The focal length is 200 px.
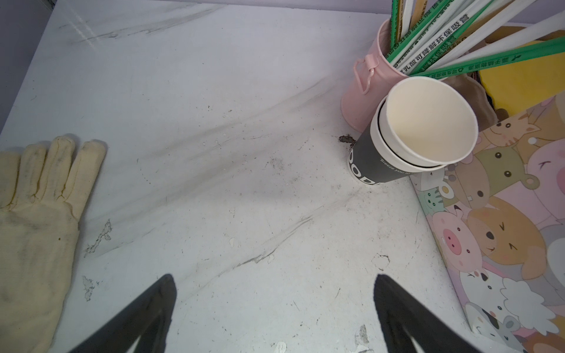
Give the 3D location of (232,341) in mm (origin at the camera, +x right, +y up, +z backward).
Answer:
(-52, -185, -234)

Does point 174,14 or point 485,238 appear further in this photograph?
point 174,14

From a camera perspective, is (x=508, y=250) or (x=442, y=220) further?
(x=442, y=220)

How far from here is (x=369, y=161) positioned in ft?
0.78

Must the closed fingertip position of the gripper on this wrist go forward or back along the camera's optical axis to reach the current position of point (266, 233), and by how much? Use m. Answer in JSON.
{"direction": "forward", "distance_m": 0.177}

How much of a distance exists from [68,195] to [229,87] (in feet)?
0.87

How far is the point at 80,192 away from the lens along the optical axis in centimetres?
26.5

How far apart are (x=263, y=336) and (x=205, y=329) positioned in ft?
0.23

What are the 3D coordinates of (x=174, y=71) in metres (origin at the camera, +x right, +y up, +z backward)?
(-0.175, 0.164, -0.339)

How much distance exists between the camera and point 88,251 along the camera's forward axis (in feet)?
0.83

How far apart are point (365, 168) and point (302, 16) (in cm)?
32.5

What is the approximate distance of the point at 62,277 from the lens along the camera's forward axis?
0.23 meters

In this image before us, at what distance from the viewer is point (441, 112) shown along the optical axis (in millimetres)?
210

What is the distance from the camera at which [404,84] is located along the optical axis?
0.20 meters

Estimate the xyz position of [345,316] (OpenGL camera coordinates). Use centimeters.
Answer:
(8.5, -16.6, -24.7)

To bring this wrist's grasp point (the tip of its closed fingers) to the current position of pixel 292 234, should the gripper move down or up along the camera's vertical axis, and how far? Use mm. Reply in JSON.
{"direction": "down", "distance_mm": 27}

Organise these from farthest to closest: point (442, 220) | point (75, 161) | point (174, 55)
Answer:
point (174, 55) > point (75, 161) > point (442, 220)

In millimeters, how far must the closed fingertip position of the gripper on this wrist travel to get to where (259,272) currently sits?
178

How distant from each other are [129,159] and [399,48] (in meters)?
0.39

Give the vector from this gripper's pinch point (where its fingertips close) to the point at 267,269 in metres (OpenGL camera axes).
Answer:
(-0.012, -0.065, -0.164)

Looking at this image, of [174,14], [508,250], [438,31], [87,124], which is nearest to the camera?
[508,250]

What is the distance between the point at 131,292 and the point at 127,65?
330mm

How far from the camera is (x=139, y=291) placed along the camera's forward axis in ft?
0.80

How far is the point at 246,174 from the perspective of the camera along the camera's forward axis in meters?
0.29

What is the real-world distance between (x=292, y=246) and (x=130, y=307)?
0.702 feet

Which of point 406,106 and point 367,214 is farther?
point 367,214

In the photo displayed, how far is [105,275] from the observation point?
0.809 feet
